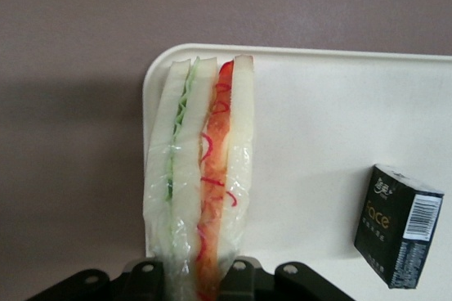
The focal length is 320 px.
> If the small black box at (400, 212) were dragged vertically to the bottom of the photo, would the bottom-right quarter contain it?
yes
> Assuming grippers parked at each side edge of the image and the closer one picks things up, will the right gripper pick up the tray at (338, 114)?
yes
